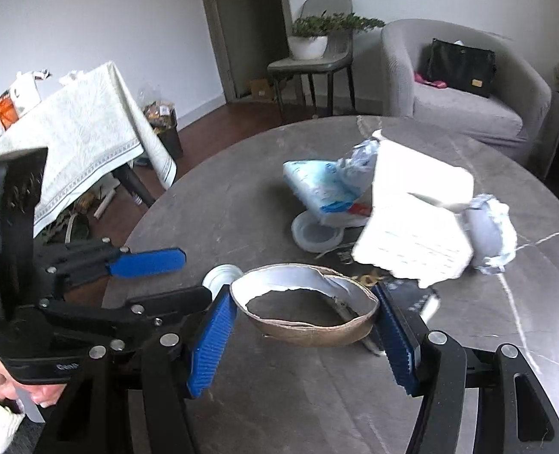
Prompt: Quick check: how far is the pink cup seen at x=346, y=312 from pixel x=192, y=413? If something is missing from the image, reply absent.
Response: absent

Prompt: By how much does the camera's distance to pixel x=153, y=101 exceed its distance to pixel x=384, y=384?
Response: 52.4 inches.

